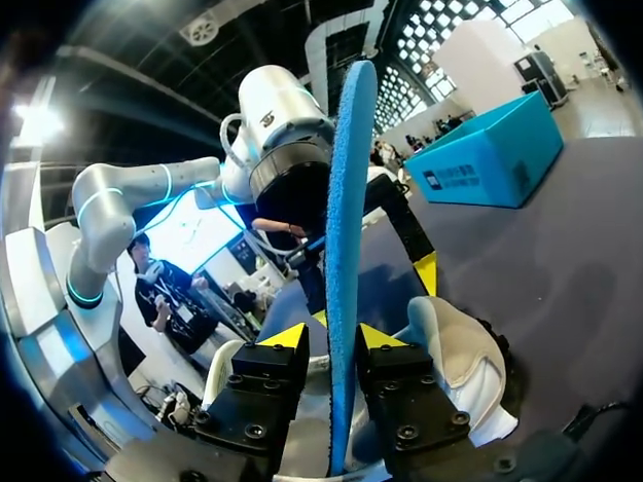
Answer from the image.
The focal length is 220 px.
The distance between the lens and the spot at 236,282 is 3609 mm.
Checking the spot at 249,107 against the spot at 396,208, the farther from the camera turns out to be the spot at 249,107.
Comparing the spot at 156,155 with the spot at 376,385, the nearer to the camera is the spot at 376,385.
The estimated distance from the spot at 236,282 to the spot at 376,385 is 3926 mm.
